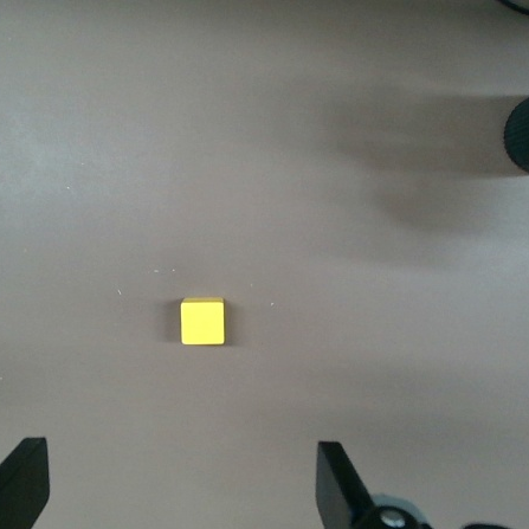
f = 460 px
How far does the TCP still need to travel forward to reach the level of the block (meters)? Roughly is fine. ~0.37 meters
